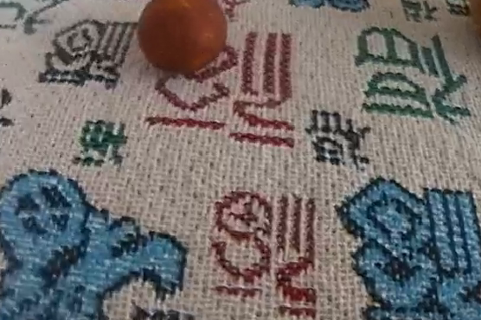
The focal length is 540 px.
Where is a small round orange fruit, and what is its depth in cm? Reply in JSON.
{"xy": [183, 29], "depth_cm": 16.5}
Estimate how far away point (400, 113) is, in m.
0.185
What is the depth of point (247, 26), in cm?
20.5
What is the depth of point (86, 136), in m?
0.158
